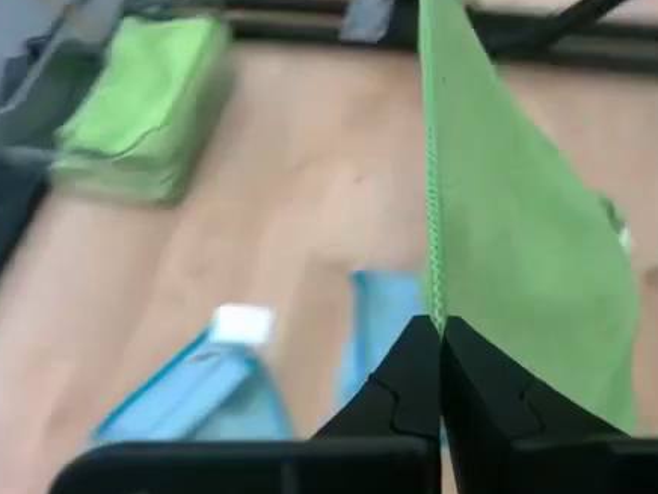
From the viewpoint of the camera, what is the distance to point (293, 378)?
0.44 meters

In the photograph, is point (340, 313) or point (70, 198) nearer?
point (340, 313)

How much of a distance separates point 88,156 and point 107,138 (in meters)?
0.03

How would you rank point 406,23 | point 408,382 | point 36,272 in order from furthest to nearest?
1. point 406,23
2. point 36,272
3. point 408,382

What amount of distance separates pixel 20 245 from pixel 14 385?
150mm

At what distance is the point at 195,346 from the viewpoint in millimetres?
466

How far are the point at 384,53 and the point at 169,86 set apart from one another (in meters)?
0.26

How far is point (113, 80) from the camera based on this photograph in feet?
1.84

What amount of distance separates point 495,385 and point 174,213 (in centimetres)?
50.9

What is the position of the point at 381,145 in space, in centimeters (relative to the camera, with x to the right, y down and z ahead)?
(5.9, -11.2, 54.4)

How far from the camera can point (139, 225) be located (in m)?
0.54

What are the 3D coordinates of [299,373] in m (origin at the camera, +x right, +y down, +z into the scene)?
(-0.025, 0.113, 0.440)

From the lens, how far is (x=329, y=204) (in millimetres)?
518

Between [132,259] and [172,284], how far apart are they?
55 mm

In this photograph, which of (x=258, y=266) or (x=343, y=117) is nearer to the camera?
(x=258, y=266)

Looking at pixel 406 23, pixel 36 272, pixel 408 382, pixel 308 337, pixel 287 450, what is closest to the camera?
pixel 287 450

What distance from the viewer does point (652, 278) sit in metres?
0.43

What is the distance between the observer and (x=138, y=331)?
484mm

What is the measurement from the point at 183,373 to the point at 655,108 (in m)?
0.57

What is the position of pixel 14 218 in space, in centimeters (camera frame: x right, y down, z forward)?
(-32.4, -2.9, 55.1)

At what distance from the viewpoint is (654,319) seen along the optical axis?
40.9cm

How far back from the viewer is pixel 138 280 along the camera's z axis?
509 mm

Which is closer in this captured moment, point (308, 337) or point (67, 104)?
point (308, 337)
